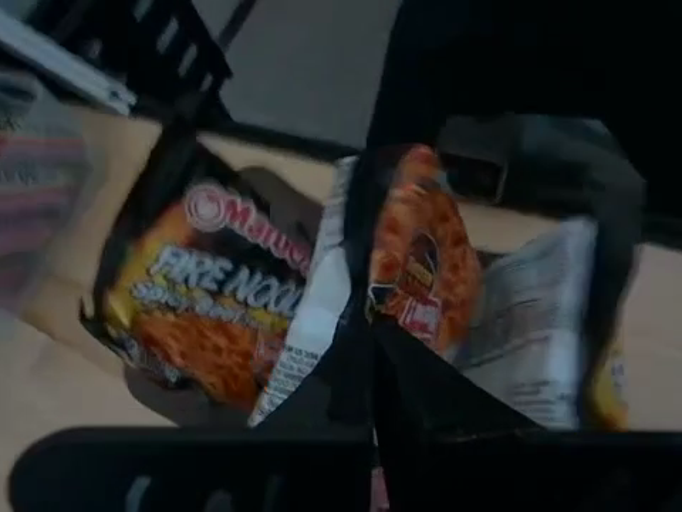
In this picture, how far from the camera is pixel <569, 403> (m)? 0.142 meters
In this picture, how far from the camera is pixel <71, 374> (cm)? 32.9 centimeters
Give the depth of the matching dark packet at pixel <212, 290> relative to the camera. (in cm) 22.7 centimeters
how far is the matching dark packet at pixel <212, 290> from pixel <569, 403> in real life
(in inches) 6.4 inches
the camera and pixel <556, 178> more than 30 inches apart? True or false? false
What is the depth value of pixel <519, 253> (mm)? 190 millimeters
